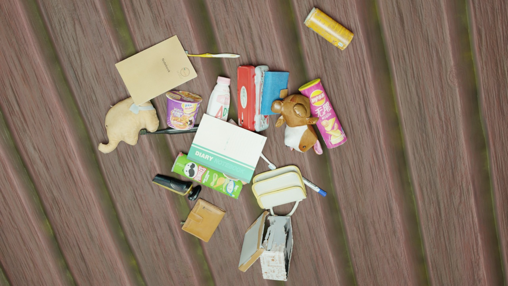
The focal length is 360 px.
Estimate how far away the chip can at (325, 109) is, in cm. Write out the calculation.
Edge pixels: (308, 82), (340, 145)
Real span across the view ≈ 22.0 cm
Span in pixels = √((340 - 308)² + (145 - 82)²) = 71 px
Distance from the camera = focal length × real span / span in pixels = 360 × 22.0 / 71 = 111.5 cm
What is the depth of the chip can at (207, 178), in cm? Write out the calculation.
Edge pixels: (174, 161), (241, 189)
Real span across the view ≈ 23.9 cm
Span in pixels = √((241 - 174)² + (189 - 161)²) = 73 px
Distance from the camera = focal length × real span / span in pixels = 360 × 23.9 / 73 = 117.9 cm
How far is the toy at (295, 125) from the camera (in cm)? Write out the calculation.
Edge pixels: (286, 89), (319, 154)
Real span across the view ≈ 22.2 cm
Span in pixels = √((319 - 286)² + (154 - 89)²) = 73 px
Distance from the camera = focal length × real span / span in pixels = 360 × 22.2 / 73 = 109.5 cm
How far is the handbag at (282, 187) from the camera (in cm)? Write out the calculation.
Edge pixels: (251, 189), (306, 189)
Real span across the view ≈ 17.9 cm
Span in pixels = 306 - 251 = 55 px
Distance from the camera = focal length × real span / span in pixels = 360 × 17.9 / 55 = 117.2 cm
